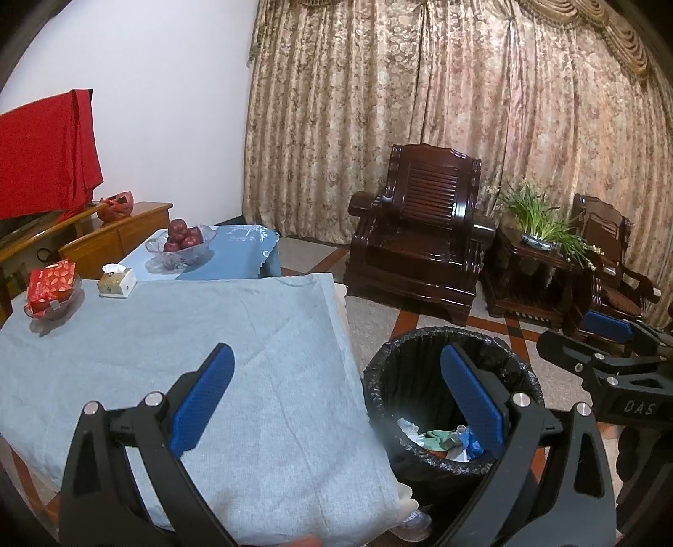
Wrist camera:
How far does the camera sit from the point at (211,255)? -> 85.7 cm
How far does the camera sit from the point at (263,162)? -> 238.9 cm
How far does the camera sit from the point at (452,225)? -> 173.2 cm
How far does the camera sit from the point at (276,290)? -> 64.8 cm
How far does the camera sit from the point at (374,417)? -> 33.0 cm
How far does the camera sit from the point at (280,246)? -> 233.6 cm
